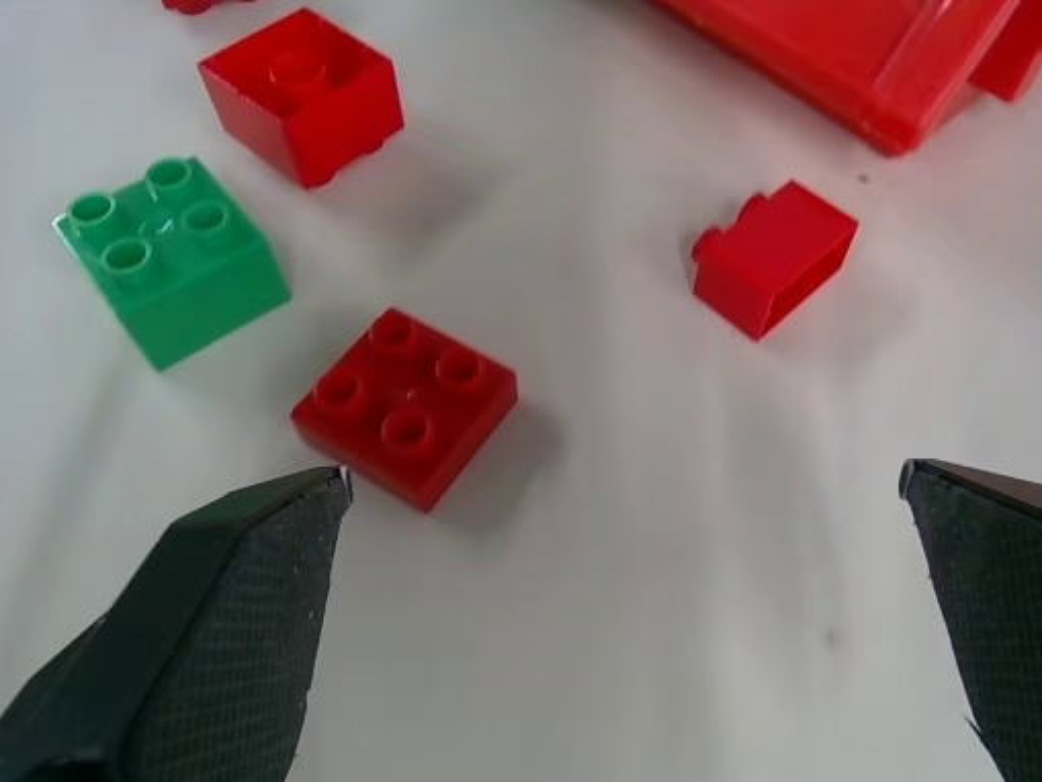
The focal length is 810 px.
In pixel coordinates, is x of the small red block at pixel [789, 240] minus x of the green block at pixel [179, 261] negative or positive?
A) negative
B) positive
B) positive
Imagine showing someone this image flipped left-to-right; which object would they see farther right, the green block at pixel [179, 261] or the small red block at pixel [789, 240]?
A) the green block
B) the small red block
A) the green block
